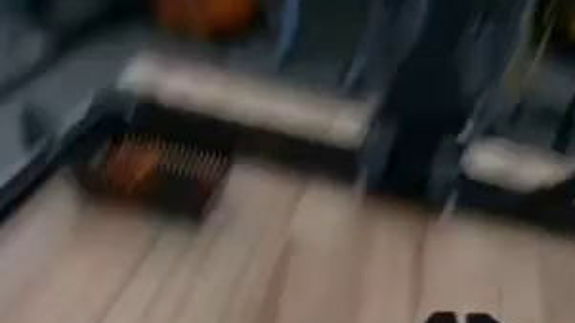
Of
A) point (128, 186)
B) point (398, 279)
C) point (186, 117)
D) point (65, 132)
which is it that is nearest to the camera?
point (398, 279)

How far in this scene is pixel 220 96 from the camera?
84.4 centimetres

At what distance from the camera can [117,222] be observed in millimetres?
641

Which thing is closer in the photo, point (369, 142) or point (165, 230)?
point (165, 230)

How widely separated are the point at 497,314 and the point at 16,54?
2466 millimetres

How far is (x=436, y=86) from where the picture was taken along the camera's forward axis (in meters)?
0.642

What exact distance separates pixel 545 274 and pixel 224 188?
367 millimetres

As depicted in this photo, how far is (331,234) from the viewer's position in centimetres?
66.0

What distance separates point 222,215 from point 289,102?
0.811 feet

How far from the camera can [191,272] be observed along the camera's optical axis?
59.3 cm

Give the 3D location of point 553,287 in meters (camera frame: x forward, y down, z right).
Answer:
(0.622, 0.135, 0.285)

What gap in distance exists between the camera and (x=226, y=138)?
738 mm

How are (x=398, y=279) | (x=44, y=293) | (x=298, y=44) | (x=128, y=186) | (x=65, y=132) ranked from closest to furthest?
(x=44, y=293), (x=398, y=279), (x=128, y=186), (x=65, y=132), (x=298, y=44)

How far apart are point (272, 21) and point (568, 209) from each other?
2390 millimetres

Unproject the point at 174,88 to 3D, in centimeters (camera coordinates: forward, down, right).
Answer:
(84.1, -8.8, -13.6)

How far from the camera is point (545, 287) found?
0.621 metres

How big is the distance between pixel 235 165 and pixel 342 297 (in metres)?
0.232

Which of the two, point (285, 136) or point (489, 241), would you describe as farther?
point (285, 136)

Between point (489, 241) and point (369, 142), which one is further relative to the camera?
point (369, 142)

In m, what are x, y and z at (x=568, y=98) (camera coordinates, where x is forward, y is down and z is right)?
(2.566, -0.286, 1.214)

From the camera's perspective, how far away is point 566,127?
7.835 ft

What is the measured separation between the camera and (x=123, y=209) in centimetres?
65.9

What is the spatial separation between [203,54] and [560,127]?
1536 millimetres
